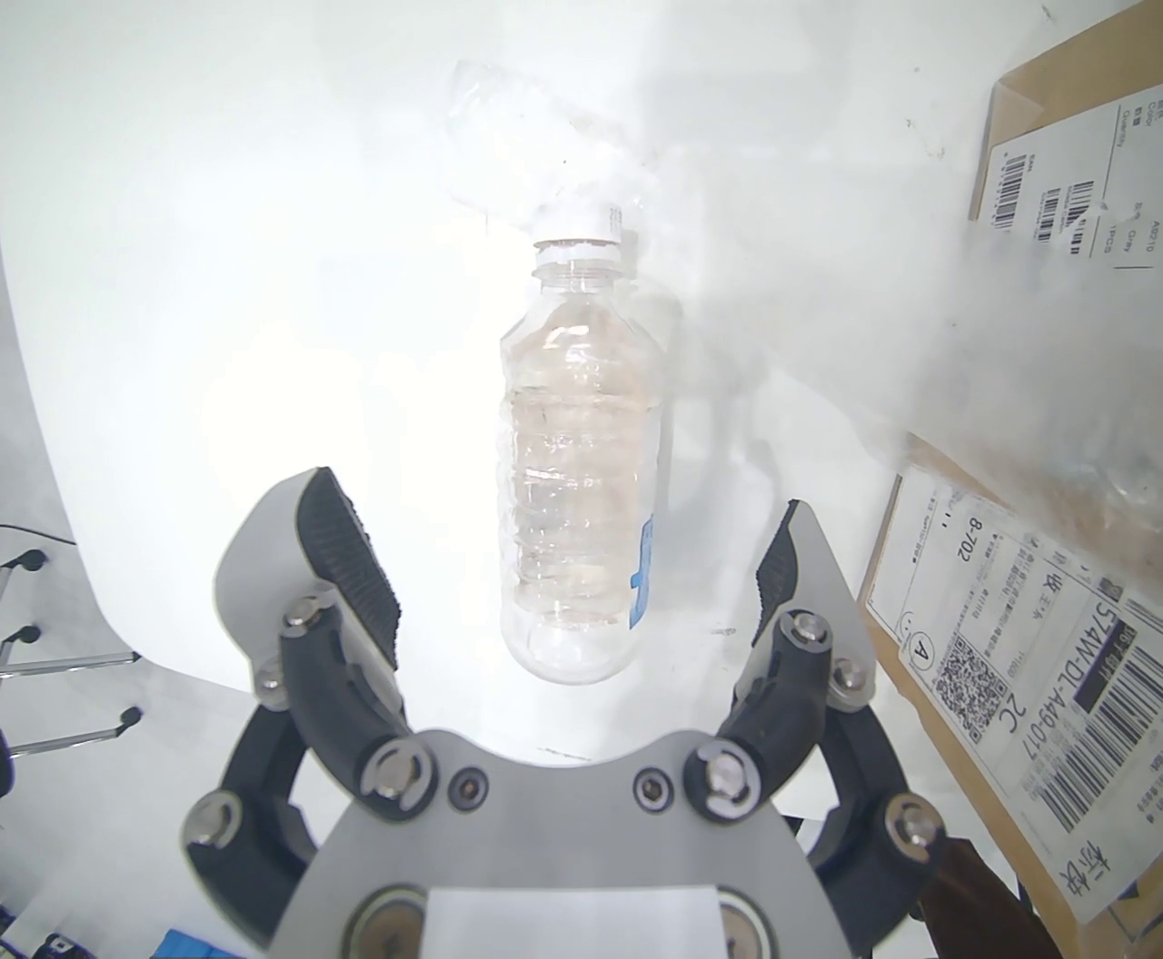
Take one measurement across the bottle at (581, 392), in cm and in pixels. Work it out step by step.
True span ≈ 17.4 cm
Opposite edges: (581, 204), (581, 683)
Span in the image = 683 − 204 = 479 px
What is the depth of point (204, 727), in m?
1.322
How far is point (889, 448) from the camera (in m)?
0.188
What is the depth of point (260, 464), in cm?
23.6
